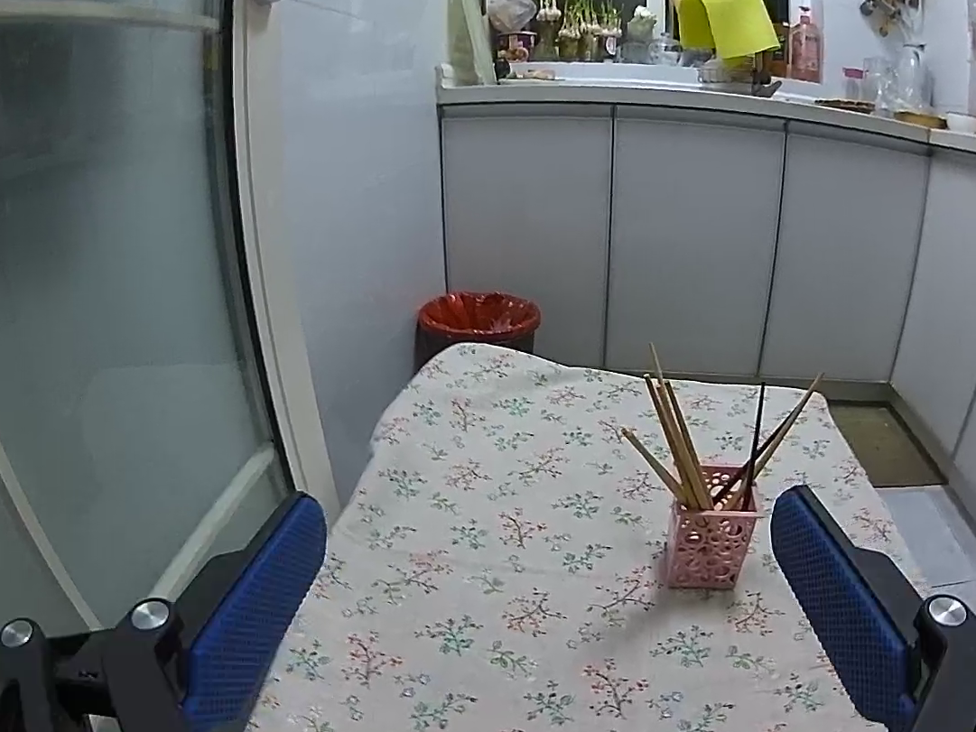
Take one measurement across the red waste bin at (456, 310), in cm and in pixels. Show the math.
True size ≈ 26.6 cm
Opposite edges: (416, 334), (539, 314)
Apparent size = √((539 - 416)² + (334 - 314)²) = 125 px
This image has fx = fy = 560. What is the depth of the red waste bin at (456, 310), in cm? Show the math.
Depth = focal length × true size / apparent size = 560 × 26.6 / 125 = 119.2 cm
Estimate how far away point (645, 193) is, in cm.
120.9
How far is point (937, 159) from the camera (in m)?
1.036
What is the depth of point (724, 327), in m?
1.313
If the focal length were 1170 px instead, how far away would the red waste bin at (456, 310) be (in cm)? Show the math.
Depth = focal length × true size / apparent size = 1170 × 26.6 / 125 = 249.0 cm
